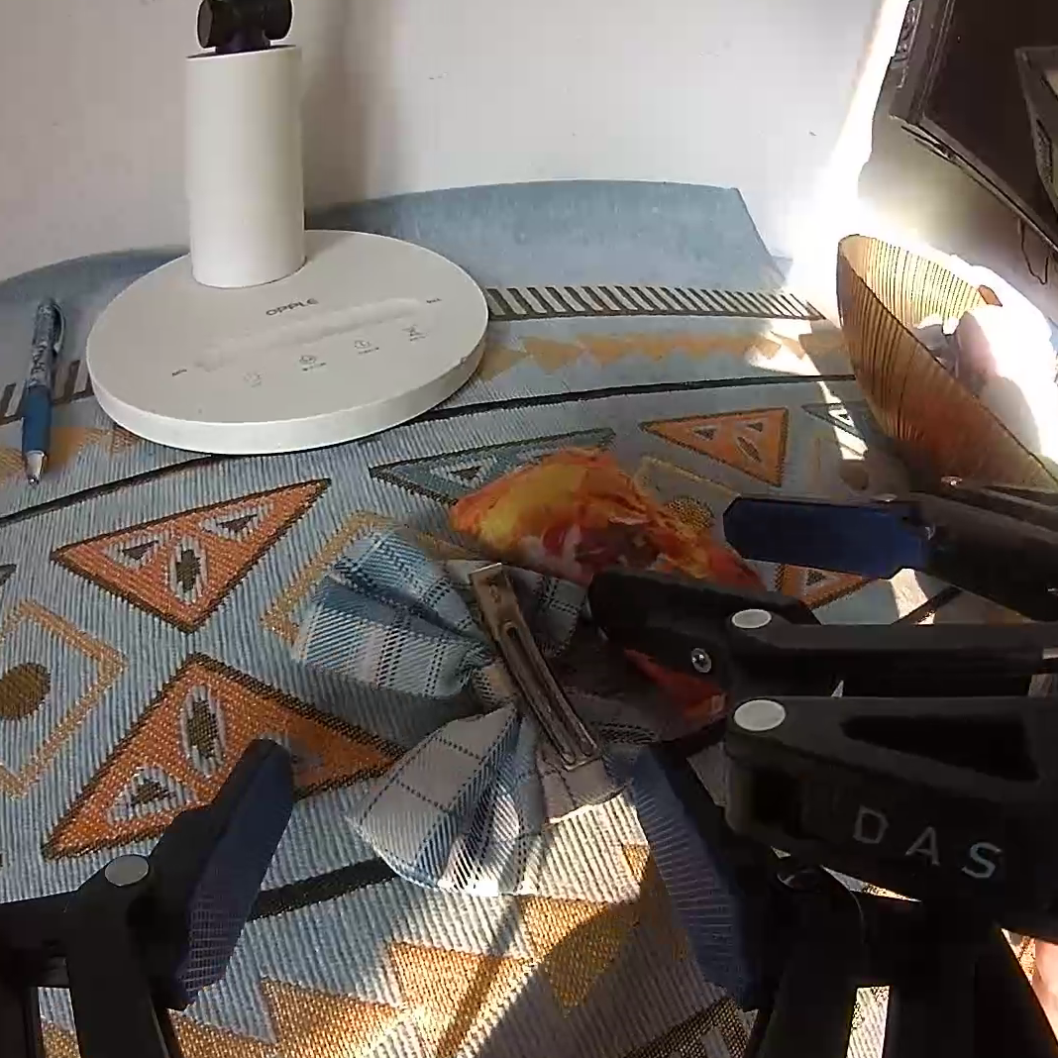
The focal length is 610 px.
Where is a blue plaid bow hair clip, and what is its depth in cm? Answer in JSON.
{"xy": [463, 812], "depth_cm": 11.2}
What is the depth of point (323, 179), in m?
0.258
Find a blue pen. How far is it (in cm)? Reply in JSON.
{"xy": [50, 320], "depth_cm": 21.1}
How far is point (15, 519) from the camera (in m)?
0.155
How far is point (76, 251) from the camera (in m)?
0.231
